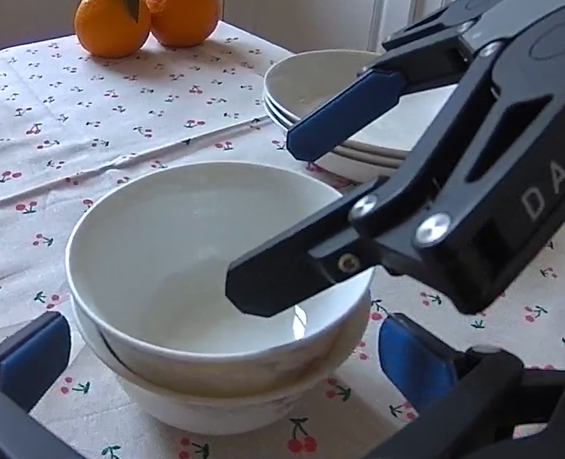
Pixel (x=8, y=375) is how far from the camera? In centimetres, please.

10.0 centimetres

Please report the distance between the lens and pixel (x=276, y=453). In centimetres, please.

19.9 centimetres

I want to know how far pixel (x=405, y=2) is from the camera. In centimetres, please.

101.2 centimetres

